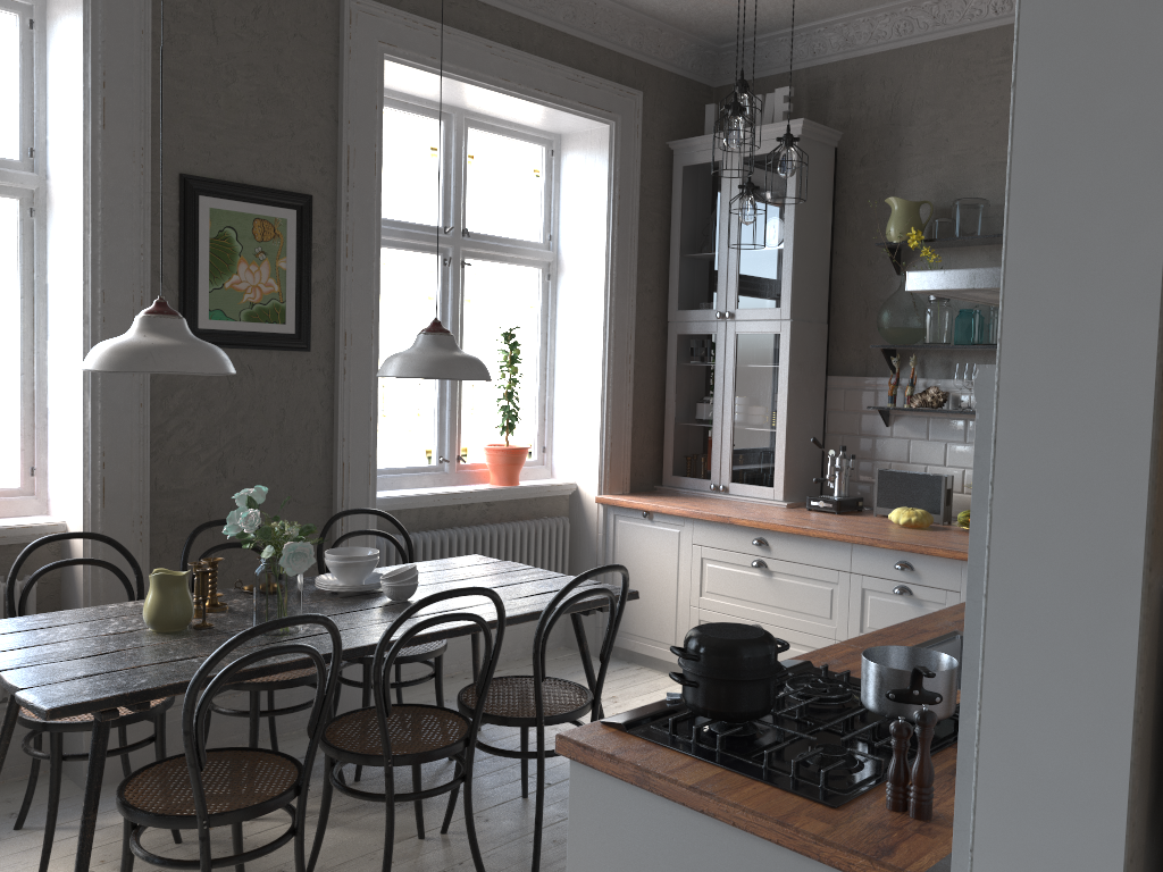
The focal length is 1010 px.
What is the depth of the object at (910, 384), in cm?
484.3
